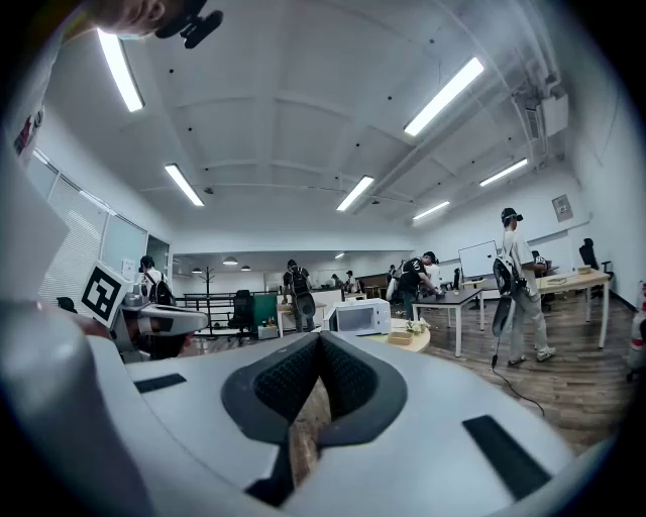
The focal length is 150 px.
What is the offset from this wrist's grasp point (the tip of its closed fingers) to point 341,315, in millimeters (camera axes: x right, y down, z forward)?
(160, 443, 1133)

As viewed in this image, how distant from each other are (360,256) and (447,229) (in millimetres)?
3624

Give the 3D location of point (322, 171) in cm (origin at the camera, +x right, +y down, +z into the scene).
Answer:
(-2.7, -203.1, 330.9)

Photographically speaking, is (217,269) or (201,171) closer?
(201,171)

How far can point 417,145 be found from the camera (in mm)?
2327

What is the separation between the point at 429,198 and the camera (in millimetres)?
4126

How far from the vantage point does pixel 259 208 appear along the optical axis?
408.7 centimetres

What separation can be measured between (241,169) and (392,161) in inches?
134.19

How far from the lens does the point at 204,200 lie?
3.543m

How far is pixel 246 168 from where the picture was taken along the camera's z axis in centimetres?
291.4

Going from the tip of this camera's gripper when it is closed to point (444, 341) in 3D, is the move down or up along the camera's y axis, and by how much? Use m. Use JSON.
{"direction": "down", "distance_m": 1.433}

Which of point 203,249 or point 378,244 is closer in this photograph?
point 203,249

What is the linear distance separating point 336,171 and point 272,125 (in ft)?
5.798

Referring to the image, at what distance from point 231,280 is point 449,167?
292.76 inches

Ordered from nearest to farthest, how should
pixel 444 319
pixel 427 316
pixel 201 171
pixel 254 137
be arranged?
pixel 254 137
pixel 201 171
pixel 444 319
pixel 427 316

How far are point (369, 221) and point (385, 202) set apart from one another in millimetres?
957

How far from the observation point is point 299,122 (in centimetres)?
207.1

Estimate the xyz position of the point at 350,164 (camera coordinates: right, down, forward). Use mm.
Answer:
(617, -2120, 3120)

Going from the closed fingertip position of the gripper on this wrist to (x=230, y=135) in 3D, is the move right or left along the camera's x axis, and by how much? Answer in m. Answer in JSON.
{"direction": "left", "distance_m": 1.660}

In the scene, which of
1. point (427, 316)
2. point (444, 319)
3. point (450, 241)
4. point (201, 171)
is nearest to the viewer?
point (201, 171)

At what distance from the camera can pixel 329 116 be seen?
6.518 ft

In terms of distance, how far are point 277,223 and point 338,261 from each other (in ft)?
10.128

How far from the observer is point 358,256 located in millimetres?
6615

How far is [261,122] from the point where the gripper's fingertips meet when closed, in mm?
3133

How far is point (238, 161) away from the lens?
2.648m

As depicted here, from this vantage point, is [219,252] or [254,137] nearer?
[254,137]

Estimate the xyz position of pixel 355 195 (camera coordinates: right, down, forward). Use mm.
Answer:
(647, -1244, 2901)
